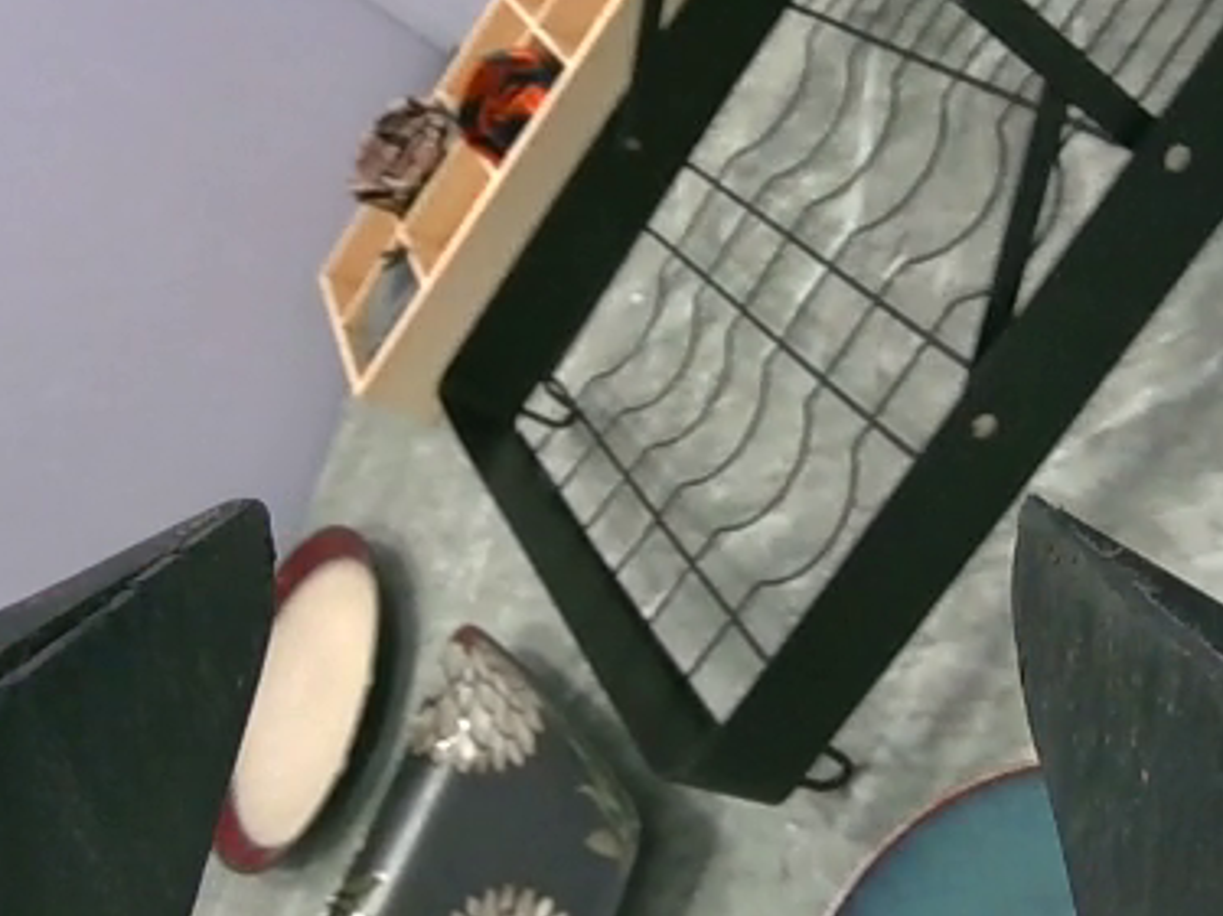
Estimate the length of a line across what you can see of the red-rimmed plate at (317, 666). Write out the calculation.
Physical size ≈ 19.2 cm
Edge pixels: (270, 864), (347, 530)
Apparent size = √((347 − 270)² + (864 − 530)²) = 343 px
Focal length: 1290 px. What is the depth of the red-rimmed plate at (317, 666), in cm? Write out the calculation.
Distance = focal length × physical size / apparent size = 1290 × 19.2 / 343 = 72.2 cm
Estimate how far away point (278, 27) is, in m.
0.953
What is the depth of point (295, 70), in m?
0.957
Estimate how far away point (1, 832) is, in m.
0.092
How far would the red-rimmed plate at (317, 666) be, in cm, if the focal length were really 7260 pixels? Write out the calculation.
Distance = focal length × physical size / apparent size = 7260 × 19.2 / 343 = 406.4 cm
